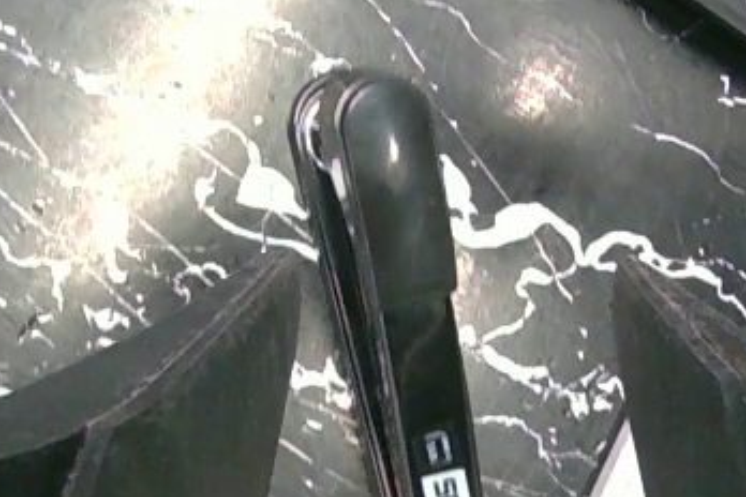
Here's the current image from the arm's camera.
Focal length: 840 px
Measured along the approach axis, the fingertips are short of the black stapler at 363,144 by 6.6 centimeters.
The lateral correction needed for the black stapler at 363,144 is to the left.
